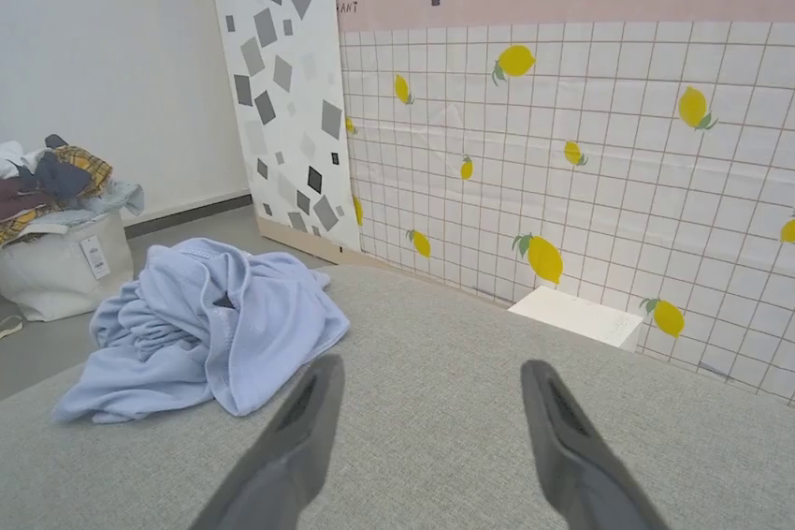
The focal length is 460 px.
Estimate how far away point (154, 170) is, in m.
1.748
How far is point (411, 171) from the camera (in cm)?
110.5
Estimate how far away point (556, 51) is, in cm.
78.4
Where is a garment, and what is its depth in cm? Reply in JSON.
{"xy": [209, 326], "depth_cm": 31.6}
